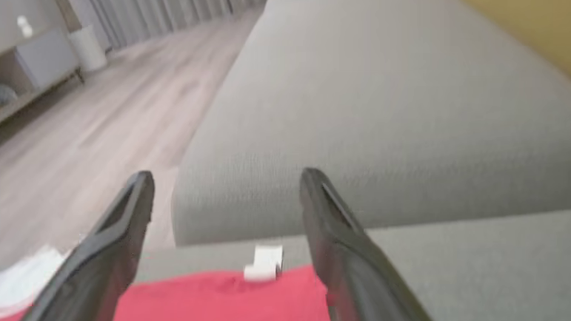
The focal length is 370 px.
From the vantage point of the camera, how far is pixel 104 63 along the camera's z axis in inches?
119.63

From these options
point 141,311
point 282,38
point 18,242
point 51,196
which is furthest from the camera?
point 51,196

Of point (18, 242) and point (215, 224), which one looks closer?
point (215, 224)

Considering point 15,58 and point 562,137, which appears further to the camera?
point 15,58

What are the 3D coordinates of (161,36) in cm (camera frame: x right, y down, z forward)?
(-122.6, -124.1, 346.2)

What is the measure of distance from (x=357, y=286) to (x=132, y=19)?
4015 mm

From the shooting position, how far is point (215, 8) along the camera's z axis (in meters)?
3.384

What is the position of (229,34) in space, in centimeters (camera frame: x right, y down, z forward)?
(-41.6, -94.9, 268.8)

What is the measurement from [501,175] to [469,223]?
0.111m

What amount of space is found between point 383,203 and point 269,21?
2.760 ft

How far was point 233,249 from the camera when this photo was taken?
357 mm

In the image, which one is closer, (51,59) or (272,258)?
(272,258)

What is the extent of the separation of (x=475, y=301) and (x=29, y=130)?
8.382 feet

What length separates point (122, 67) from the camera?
2.799m

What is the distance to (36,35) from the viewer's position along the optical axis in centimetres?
227.9

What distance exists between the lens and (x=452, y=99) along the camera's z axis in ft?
1.595

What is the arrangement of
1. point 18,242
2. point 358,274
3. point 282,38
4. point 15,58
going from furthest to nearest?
1. point 15,58
2. point 18,242
3. point 282,38
4. point 358,274

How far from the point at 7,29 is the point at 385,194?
3122 mm

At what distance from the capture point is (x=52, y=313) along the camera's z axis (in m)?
0.060

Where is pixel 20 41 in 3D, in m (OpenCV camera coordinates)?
(-1.757, -0.797, 2.141)

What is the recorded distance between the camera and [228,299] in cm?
28.5

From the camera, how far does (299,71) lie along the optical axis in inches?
26.11

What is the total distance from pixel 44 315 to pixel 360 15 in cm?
90.5
